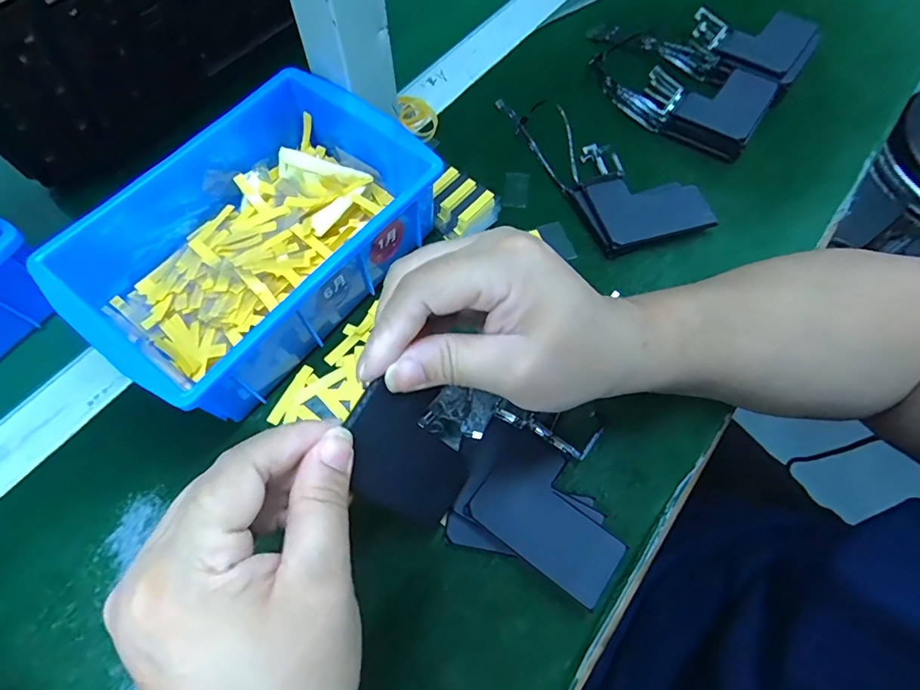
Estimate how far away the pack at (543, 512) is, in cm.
24.7
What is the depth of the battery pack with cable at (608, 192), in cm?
35.8
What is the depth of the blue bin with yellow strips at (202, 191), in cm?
29.8
